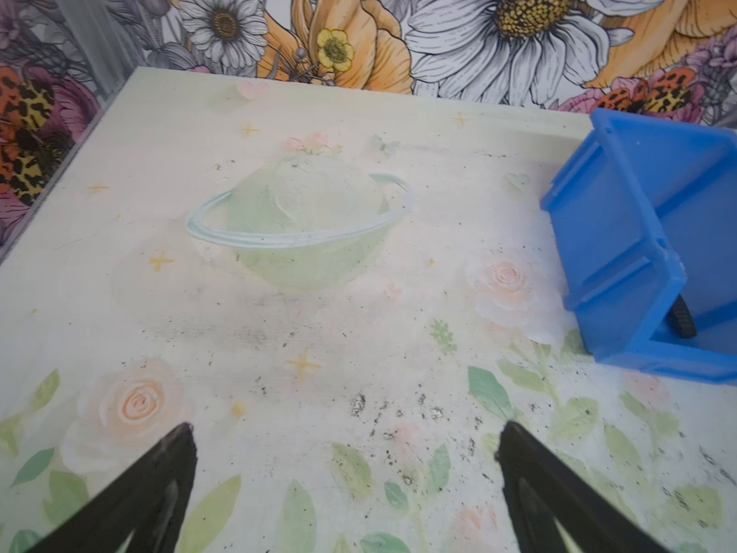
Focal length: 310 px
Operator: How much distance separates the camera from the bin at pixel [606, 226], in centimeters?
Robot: 31.7 cm.
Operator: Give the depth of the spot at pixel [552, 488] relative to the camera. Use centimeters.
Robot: 7.7 cm.
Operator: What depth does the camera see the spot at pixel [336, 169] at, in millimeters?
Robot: 412 mm.
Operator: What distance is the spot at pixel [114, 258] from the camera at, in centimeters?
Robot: 30.9 cm.
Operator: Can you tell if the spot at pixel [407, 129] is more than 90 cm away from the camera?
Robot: No.
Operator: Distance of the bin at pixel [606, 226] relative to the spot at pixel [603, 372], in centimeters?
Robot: 13.5 cm.
